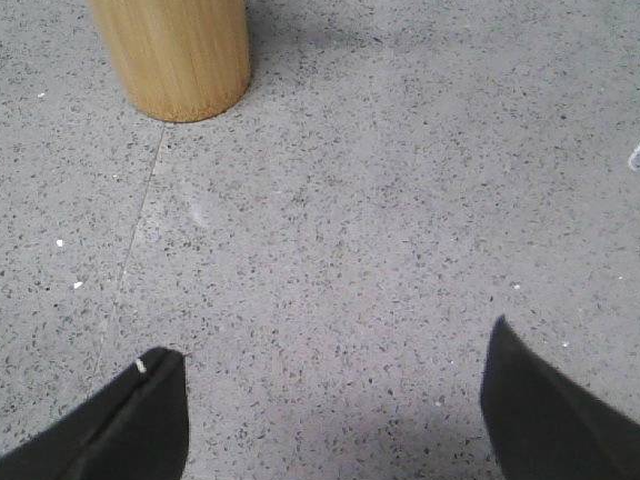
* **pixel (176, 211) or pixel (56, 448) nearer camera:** pixel (56, 448)
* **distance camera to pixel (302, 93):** 0.34 m
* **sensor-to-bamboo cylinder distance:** 0.28 m
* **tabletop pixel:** (136, 235)
